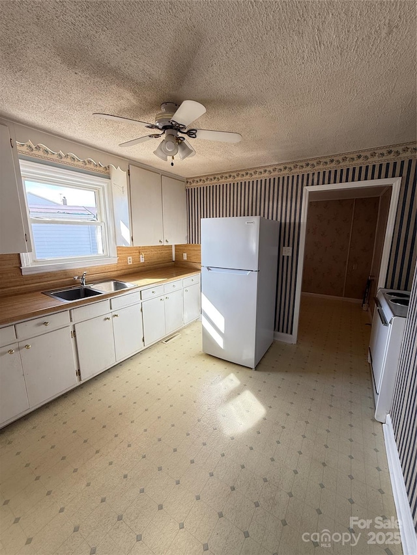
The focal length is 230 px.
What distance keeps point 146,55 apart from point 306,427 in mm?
2695

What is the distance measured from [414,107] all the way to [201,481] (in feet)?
9.68

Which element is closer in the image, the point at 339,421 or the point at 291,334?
the point at 339,421

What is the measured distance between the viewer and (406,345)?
5.22 ft

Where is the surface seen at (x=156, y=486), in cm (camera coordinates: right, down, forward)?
(-33, 131, 141)

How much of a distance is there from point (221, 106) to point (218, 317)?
6.65 ft

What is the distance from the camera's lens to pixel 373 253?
4.65 metres

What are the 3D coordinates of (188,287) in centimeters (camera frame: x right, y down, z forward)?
(-32, 15, 357)

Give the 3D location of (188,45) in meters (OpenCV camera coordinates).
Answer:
(-0.10, -1.14, 1.10)

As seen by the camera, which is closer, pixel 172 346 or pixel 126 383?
pixel 126 383

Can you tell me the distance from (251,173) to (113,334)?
2.73m

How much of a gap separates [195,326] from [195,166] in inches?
94.8

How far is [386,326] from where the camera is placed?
6.16ft

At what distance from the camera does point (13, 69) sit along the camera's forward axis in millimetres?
1248

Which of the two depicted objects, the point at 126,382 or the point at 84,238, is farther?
the point at 84,238

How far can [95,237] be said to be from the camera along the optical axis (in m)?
2.95

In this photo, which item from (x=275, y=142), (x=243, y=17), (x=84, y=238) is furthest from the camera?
(x=84, y=238)

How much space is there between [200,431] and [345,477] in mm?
1012

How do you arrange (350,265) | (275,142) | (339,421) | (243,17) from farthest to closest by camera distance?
(350,265), (275,142), (339,421), (243,17)

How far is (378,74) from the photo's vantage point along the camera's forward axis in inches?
49.9

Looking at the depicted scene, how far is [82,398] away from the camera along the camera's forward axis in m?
2.13

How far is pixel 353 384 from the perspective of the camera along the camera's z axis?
2.34 meters

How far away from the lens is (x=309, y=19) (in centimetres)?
96
